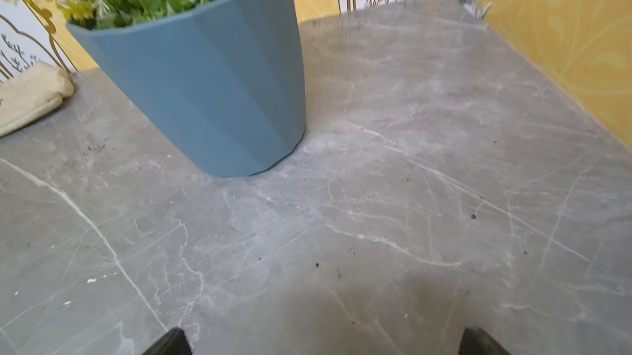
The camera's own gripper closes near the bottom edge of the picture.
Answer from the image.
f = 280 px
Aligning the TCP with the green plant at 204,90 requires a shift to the left.
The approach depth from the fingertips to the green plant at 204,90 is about 0.106 m.
